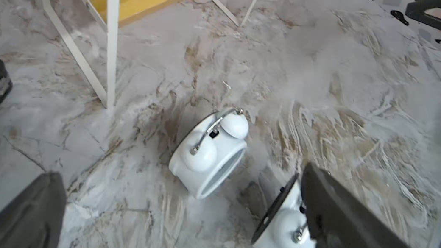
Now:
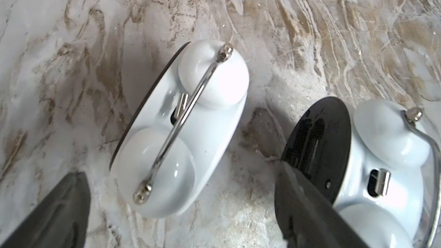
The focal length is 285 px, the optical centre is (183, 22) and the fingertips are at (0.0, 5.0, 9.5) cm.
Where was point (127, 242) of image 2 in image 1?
[157, 225]
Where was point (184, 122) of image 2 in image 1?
[215, 135]
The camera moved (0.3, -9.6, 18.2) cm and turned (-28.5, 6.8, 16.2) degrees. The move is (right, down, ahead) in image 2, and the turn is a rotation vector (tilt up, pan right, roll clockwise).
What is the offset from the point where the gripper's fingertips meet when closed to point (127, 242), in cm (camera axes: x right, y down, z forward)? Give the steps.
Same point in image 1: (157, 225)
Lens distortion: small
Corrected for the turn = (157, 225) rotated by (28.5, -6.8, -16.2) degrees = (160, 62)
Parallax in y = 62 − 242 = -180 px
Pixels from centre = 62 − 22 = 40 px
Depth = (focal length × move down − pixels from centre × move ahead) ÷ parallax = (285 × (-9.6) − 40 × 18.2) ÷ (-180) = (-2736 − 728) ÷ (-180) = -3464 ÷ (-180) = 19.2 cm
Right of the camera ≈ -3.8 cm
Down from the camera ≈ 13.8 cm
From the fingertips = (right, down, depth) − fingertips = (-3.8, 13.8, 19.2) − (0.0, 5.0, 9.5) = (-3.8, 8.8, 9.7) cm
Between the fingers? no
